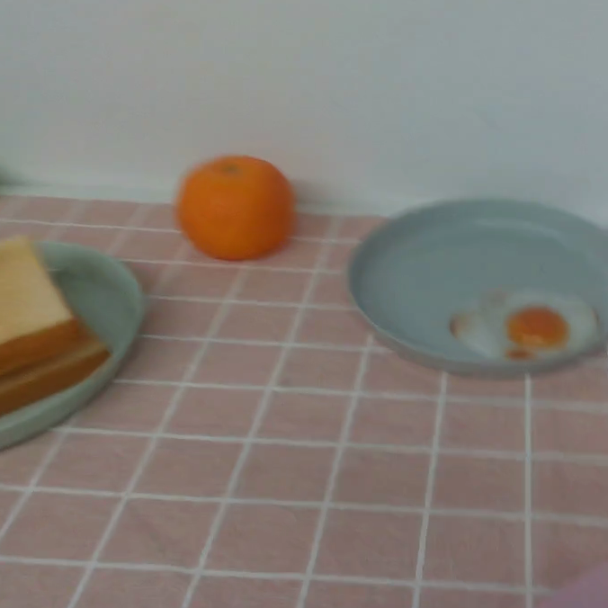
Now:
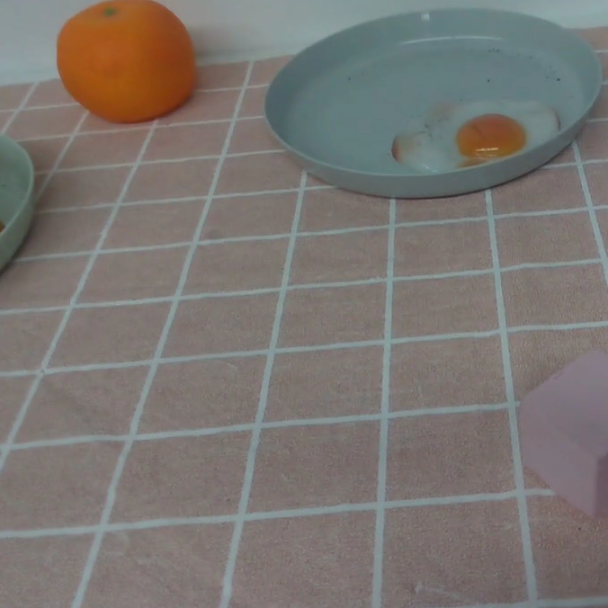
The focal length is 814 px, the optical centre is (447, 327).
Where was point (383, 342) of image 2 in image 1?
[423, 511]
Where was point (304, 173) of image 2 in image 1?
[371, 334]
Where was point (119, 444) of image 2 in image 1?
[188, 577]
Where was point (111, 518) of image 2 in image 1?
out of view
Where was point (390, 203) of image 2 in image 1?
[442, 376]
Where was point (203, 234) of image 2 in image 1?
[278, 380]
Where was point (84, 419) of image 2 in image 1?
[160, 546]
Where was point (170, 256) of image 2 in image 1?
[248, 398]
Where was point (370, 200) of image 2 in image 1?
[424, 369]
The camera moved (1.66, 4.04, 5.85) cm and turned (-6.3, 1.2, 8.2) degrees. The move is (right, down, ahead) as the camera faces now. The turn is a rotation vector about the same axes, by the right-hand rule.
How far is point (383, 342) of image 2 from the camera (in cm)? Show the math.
Match in image 1: (423, 511)
Lens distortion: small
Without the rotation = (423, 511) rotated by (6.3, -1.2, -8.2) degrees = (426, 422)
Shift in y = 422 - 342 = 80 px
Pixels from centre = 422 - 327 = 95 px
Depth = (focal length * move down - pixels from centre * move ahead) / shift = (814 * 4.04 - 95 * 5.85) / 80 = (3288.56 - 555.75) / 80 = 2732.81 / 80 = 34.2 cm
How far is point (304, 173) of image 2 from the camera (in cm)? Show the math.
Match in image 1: (371, 334)
Lens distortion: small
Without the rotation = (371, 334) rotated by (6.3, -1.2, -8.2) degrees = (349, 257)
Shift in y = 257 - 173 = 84 px
Pixels from centre = 257 - 327 = -70 px
Depth = (focal length * move down - pixels from centre * move ahead) / shift = (814 * 4.04 - (-70) * 5.85) / 84 = (3288.56 - (-409.5)) / 84 = 3698.06 / 84 = 44.0 cm
